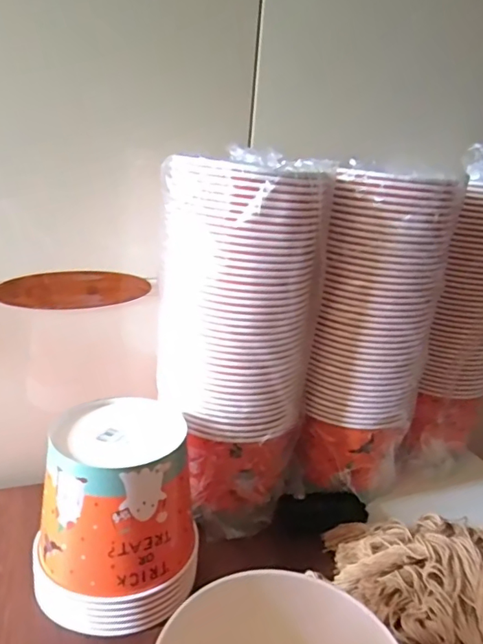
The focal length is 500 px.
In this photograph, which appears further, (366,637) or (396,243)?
(396,243)

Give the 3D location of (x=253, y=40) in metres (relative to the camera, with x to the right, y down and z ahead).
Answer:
(0.015, -0.355, 0.630)

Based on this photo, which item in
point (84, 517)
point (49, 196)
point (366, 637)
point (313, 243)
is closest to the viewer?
point (366, 637)

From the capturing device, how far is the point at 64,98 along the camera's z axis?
25.45 inches

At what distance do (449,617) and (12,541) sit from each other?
0.47 metres

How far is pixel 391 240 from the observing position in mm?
536

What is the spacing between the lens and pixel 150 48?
64.2cm

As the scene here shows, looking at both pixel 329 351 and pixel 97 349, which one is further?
pixel 97 349

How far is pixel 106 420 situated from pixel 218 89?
1.473 ft

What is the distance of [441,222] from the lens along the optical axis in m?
0.54

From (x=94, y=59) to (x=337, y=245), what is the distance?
0.39m

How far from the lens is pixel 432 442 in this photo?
2.439ft

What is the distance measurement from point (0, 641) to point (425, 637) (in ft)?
1.30

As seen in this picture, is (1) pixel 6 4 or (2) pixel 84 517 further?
(1) pixel 6 4

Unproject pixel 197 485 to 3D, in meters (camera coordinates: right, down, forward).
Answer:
(-0.052, 0.196, 0.599)

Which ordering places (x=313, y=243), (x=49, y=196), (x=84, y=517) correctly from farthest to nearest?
(x=49, y=196), (x=313, y=243), (x=84, y=517)

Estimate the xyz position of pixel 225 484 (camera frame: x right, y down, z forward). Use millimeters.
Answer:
(-19, 192, 591)

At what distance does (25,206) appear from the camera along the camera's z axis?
0.66 metres

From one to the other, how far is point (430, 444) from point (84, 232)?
59.1 cm

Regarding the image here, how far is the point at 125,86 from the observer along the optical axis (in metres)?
0.66

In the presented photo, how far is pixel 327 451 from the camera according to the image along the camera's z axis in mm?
644

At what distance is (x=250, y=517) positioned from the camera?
60.8cm

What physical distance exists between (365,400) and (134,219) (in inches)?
15.92
